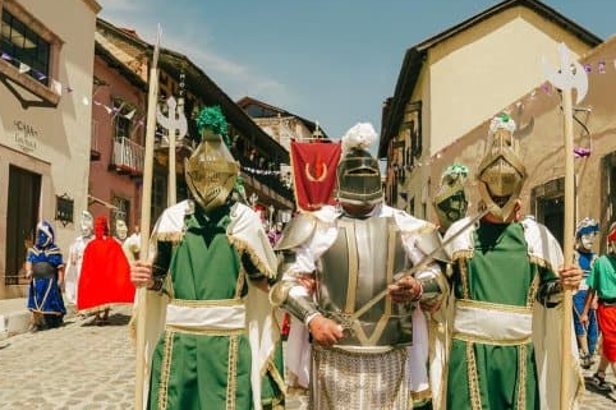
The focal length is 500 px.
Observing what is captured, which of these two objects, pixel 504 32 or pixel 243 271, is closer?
pixel 243 271

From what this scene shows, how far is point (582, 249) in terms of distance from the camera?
610cm

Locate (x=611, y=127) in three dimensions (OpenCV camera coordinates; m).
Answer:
(6.06, -1.55, 9.69)

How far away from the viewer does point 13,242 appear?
11.4 metres

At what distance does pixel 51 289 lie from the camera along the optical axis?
885 cm

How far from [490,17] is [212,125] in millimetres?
16813

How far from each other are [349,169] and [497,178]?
772mm

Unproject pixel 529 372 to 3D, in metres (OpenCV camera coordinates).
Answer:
(1.17, 0.89, 2.52)

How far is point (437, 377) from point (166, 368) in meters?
1.50

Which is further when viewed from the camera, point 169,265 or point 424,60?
point 424,60

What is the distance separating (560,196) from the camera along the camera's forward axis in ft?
36.8

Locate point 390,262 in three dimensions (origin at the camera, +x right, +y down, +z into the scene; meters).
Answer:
(0.41, 0.29, 2.45)

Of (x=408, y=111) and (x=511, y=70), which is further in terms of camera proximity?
(x=408, y=111)

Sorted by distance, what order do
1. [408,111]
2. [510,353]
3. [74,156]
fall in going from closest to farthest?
[510,353] < [74,156] < [408,111]

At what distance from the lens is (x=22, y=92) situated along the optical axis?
11.4 m

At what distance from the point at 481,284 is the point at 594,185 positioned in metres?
9.15

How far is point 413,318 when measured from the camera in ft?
8.75

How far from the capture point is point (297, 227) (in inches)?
103

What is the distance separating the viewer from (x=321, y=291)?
8.15 feet

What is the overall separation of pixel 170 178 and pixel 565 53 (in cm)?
224

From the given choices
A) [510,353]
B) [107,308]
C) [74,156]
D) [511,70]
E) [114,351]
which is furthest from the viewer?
[511,70]

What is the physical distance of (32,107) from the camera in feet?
38.9

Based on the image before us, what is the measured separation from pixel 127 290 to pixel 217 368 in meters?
7.35
